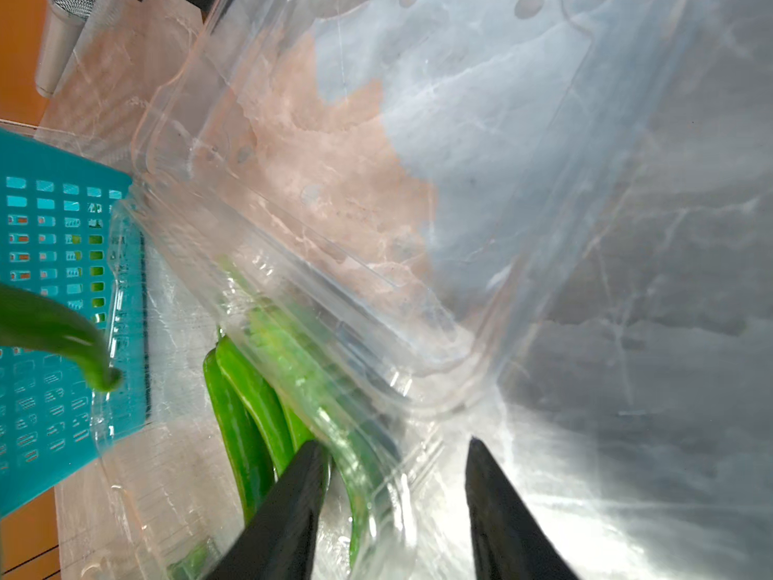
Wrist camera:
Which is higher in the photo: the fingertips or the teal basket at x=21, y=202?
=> In the photo, the teal basket at x=21, y=202 appears higher than the fingertips.
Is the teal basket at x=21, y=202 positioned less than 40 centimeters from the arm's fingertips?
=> yep
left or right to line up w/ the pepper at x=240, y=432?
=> Pretty sure it's left.
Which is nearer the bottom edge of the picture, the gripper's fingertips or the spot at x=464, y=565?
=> The spot at x=464, y=565 is closer to the bottom edge than the gripper's fingertips.
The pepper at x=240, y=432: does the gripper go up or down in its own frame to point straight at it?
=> Shift down.
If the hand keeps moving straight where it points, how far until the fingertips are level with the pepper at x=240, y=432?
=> Close to 4.9 centimeters.
